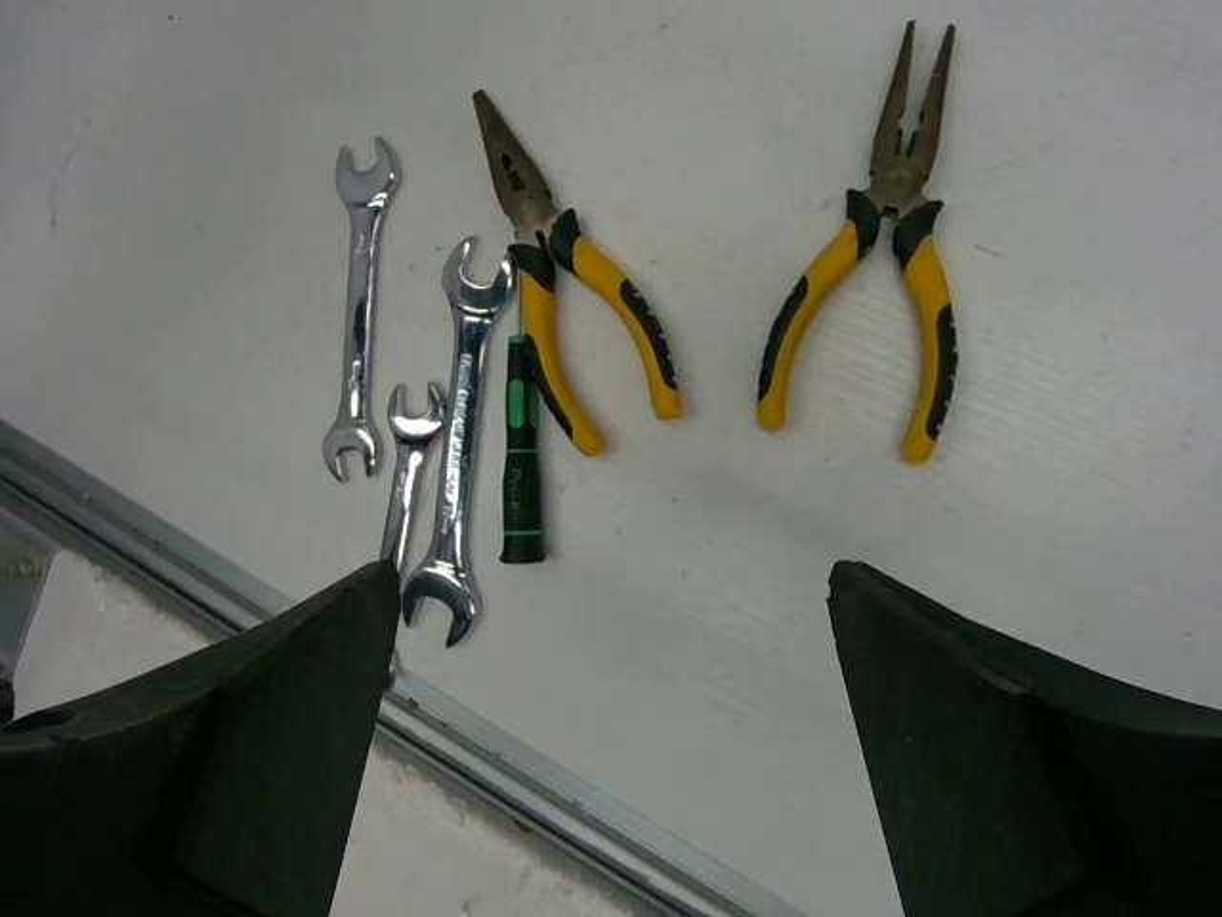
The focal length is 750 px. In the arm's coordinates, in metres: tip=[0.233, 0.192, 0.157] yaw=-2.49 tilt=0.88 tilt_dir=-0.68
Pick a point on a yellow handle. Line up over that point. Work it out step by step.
Yellow handle: pixel (833, 266)
Spot straight below the gripper: (725, 521)
Offset right in the image ≈ 0.044 m
Offset up in the image ≈ 0.097 m
Image right, in the arm's axes = (cos(yaw), sin(yaw)) = (cos(-2.49), sin(-2.49)) = (-0.795, -0.606)
Image up, in the arm's axes = (-sin(yaw), cos(yaw)) = (0.606, -0.795)
Move = offset right × image right + offset up × image up = 0.044 × (-0.795, -0.606) + 0.097 × (0.606, -0.795) = (0.024, -0.104) m
New position = tip + move = (0.233, 0.192) + (0.024, -0.104) = (0.257, 0.088) m
Distance to move = √(0.024² + (-0.104)²) = 0.107 m
Already lined up (within 0.02 m)? 0.107 ≥ 0.02, so no
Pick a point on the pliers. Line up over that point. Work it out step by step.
Pliers: pixel (902, 170)
Spot straight below the gripper: (725, 521)
Offset right in the image ≈ 0.069 m
Offset up in the image ≈ 0.131 m
Image right, in the arm's axes = (cos(yaw), sin(yaw)) = (cos(-2.49), sin(-2.49)) = (-0.795, -0.606)
Image up, in the arm's axes = (-sin(yaw), cos(yaw)) = (0.606, -0.795)
Move = offset right × image right + offset up × image up = 0.069 × (-0.795, -0.606) + 0.131 × (0.606, -0.795) = (0.025, -0.146) m
New position = tip + move = (0.233, 0.192) + (0.025, -0.146) = (0.258, 0.046) m
Distance to move = √(0.025² + (-0.146)²) = 0.148 m
Already lined up (within 0.02 m)? 0.148 ≥ 0.02, so no
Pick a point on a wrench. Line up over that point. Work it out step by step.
Wrench: pixel (367, 191)
Spot straight below the gripper: (725, 521)
Offset right in the image ≈ -0.162 m
Offset up in the image ≈ 0.151 m
Image right, in the arm's axes = (cos(yaw), sin(yaw)) = (cos(-2.49), sin(-2.49)) = (-0.795, -0.606)
Image up, in the arm's axes = (-sin(yaw), cos(yaw)) = (0.606, -0.795)
Move = offset right × image right + offset up × image up = -0.162 × (-0.795, -0.606) + 0.151 × (0.606, -0.795) = (0.220, -0.022) m
New position = tip + move = (0.233, 0.192) + (0.220, -0.022) = (0.453, 0.170) m
Distance to move = √(0.220² + (-0.022)²) = 0.221 m
Already lined up (within 0.02 m)? 0.221 ≥ 0.02, so no
